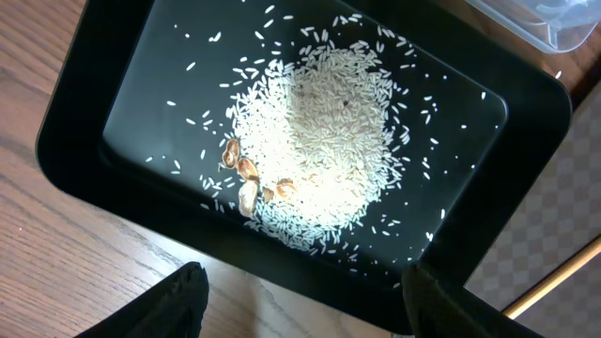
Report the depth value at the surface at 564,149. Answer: ~22.5 cm.
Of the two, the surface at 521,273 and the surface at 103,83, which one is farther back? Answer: The surface at 521,273.
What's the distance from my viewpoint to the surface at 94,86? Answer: ~17.9 cm.
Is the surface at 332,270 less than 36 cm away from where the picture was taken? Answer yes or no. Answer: Yes.
